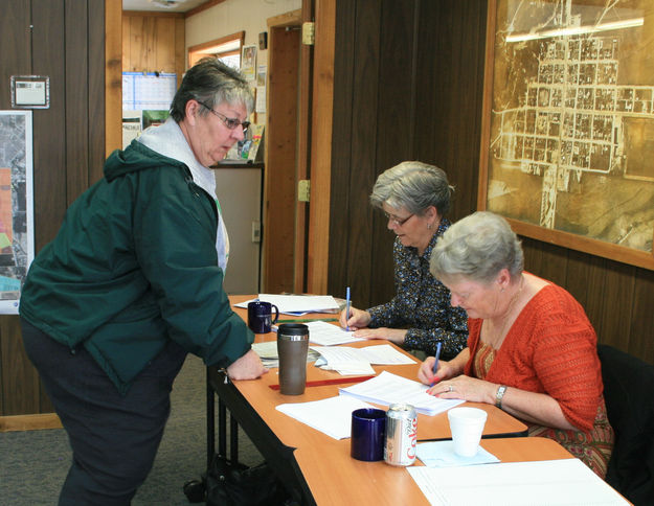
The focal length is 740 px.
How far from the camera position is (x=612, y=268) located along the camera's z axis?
263cm

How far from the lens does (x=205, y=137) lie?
2.07 m

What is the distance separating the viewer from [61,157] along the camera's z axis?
140 inches

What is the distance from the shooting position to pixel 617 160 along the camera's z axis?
99.8 inches

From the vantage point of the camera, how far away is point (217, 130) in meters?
2.07

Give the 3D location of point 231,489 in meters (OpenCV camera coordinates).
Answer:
(-0.33, 0.83, 2.61)

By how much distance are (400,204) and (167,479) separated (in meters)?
1.53

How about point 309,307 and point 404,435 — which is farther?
point 309,307

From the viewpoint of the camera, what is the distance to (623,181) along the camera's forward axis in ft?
8.25

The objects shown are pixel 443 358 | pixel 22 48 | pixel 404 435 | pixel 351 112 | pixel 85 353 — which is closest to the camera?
pixel 404 435

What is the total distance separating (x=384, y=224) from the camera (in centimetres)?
416

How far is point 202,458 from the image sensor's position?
3.34 m

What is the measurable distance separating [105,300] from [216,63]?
729 millimetres

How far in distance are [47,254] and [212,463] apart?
3.63ft

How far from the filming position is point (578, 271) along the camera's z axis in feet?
9.30

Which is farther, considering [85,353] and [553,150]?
[553,150]

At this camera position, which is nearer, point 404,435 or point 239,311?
point 404,435

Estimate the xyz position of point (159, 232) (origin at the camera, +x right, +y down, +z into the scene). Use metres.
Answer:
(-0.41, -0.05, 1.82)

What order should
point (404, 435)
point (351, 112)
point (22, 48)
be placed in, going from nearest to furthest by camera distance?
point (404, 435) → point (22, 48) → point (351, 112)

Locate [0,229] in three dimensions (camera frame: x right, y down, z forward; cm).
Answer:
(-155, -11, 353)

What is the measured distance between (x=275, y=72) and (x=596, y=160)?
373cm

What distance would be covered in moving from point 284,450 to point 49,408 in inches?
97.1

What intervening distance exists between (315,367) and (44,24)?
225 cm
